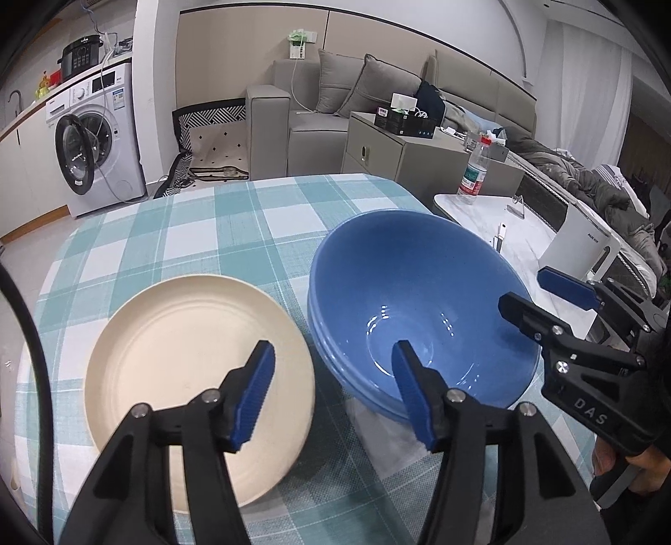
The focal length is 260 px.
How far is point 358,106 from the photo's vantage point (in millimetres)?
1291

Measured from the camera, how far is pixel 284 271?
293mm

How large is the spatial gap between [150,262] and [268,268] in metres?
0.165

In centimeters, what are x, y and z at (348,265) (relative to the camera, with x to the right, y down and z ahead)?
(1.2, -1.0, 19.1)

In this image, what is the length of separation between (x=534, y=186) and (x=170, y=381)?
1.760 m

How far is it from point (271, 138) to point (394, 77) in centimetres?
83.0

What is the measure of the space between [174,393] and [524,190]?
5.897 feet

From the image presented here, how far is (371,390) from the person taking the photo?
113 mm

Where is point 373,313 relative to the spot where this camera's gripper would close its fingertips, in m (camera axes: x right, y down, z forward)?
(0.034, -0.006, 0.078)

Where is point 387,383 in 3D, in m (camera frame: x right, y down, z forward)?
(0.038, 0.074, 0.168)

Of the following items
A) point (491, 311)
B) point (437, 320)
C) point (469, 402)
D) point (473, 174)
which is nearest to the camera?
point (469, 402)

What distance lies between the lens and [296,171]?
1247 mm

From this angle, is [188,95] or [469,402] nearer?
[469,402]

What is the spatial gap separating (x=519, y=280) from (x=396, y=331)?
0.114 meters

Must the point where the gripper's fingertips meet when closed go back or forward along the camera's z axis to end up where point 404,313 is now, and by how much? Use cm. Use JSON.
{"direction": "forward", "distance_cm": 8.5}

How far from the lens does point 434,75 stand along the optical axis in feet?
4.953

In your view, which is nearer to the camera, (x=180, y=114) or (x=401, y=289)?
(x=401, y=289)

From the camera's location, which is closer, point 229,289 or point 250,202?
point 229,289

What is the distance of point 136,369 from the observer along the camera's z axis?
0.558ft

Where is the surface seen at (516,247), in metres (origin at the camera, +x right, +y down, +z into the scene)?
(0.527, -0.090, 0.598)

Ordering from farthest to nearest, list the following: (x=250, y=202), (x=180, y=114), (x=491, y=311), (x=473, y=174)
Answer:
(x=180, y=114), (x=473, y=174), (x=250, y=202), (x=491, y=311)

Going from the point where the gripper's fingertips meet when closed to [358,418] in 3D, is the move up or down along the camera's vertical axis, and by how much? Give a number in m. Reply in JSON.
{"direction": "down", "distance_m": 0.080}

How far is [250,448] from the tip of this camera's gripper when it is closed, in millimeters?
108

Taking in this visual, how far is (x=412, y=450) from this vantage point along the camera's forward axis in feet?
0.559

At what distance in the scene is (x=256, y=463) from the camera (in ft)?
0.454

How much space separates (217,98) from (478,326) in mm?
1998

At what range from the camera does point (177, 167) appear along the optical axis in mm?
1388
